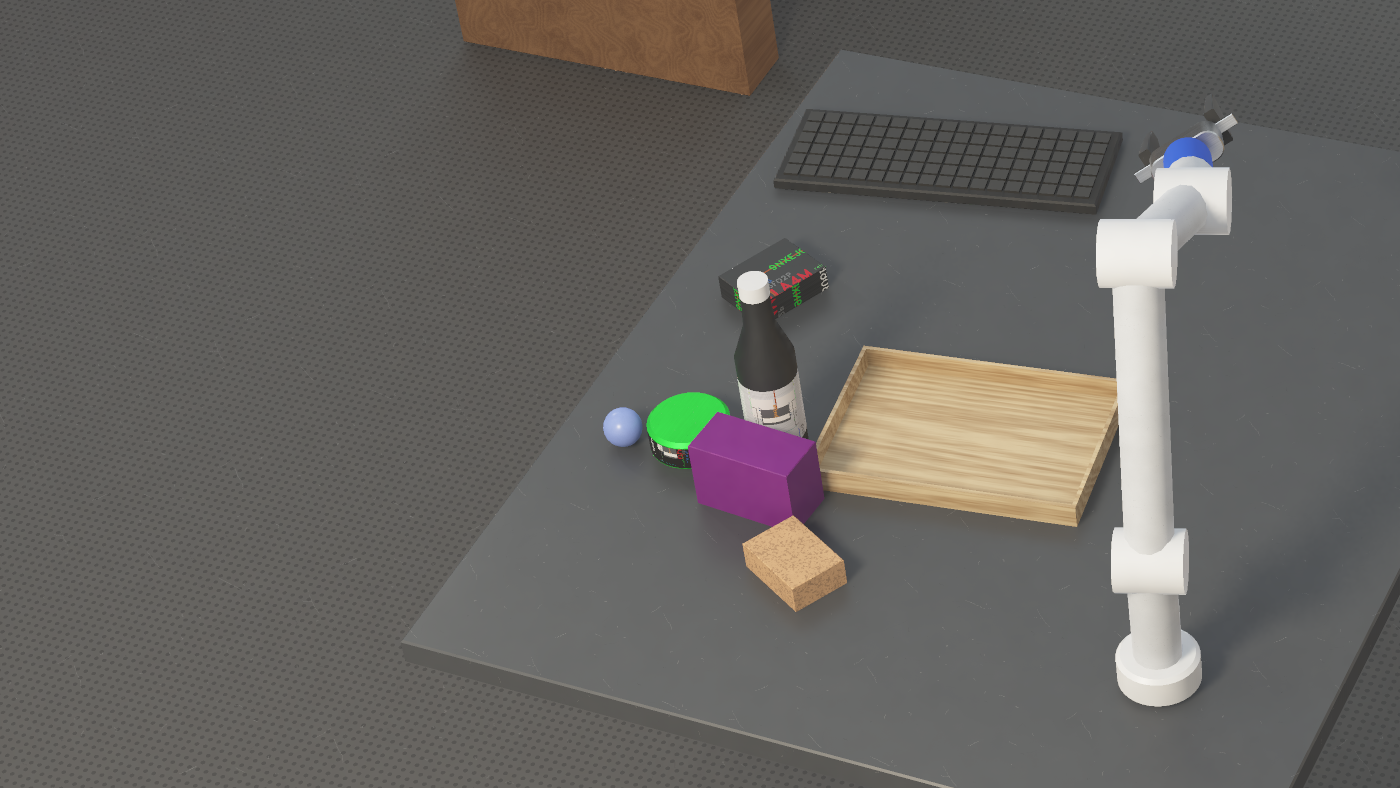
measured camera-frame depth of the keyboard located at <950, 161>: 418 centimetres.
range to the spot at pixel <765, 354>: 376 centimetres.
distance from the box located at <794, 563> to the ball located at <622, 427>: 28 centimetres.
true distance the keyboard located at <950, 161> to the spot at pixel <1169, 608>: 83 centimetres.
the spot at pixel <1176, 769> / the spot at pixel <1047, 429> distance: 48 centimetres.
